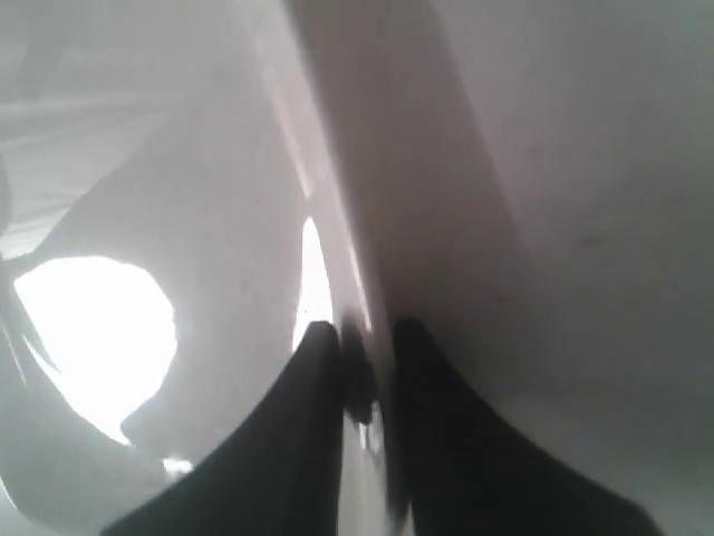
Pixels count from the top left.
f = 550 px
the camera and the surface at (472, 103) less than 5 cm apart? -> No
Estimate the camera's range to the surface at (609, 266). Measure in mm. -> 101 mm
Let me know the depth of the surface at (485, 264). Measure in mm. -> 115 mm
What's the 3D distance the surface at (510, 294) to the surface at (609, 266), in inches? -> 0.8 in
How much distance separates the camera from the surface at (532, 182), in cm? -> 10.7 cm
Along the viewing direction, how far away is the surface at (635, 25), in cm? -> 9.4 cm
